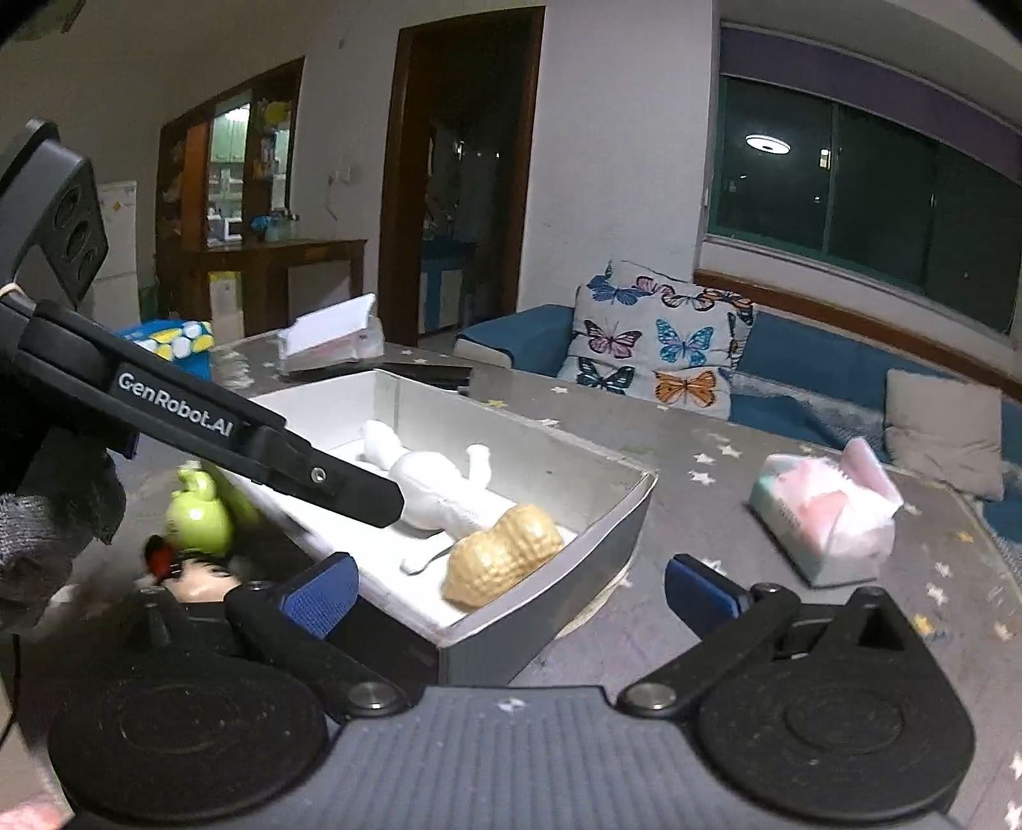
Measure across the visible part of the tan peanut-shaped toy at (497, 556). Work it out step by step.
True span ≈ 7.7 cm
Opposite edges: (441, 592), (553, 521)
Span in the image = √((553 − 441)² + (592 − 521)²) = 133 px
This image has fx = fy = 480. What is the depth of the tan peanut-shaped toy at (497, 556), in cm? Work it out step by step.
Depth = focal length × true span / span in the image = 480 × 7.7 / 133 = 27.8 cm
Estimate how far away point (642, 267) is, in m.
1.771
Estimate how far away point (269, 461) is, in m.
0.126
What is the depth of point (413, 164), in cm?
238.6
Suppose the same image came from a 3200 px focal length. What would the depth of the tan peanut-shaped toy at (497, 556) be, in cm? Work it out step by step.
Depth = focal length × true span / span in the image = 3200 × 7.7 / 133 = 185.3 cm
